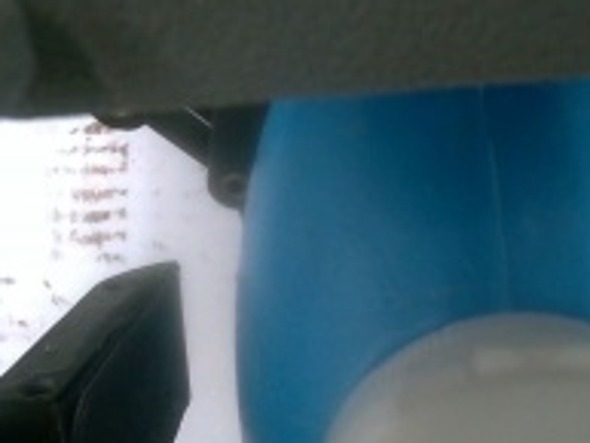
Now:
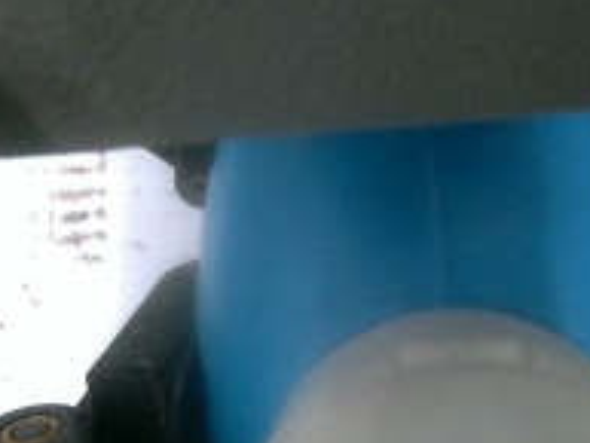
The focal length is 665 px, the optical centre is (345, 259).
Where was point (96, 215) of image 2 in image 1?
[117, 215]
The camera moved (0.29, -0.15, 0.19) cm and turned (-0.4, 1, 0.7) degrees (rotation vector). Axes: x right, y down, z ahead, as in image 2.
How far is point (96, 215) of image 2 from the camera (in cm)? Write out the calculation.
Match in image 1: (117, 215)
Lens distortion: small
With the camera's turn undone = (117, 215) rotated by (0.4, -1, -0.7) degrees = (103, 213)
Shift in x = 103 − 96 = 7 px, too small to triangulate
Depth ≈ 33.4 cm
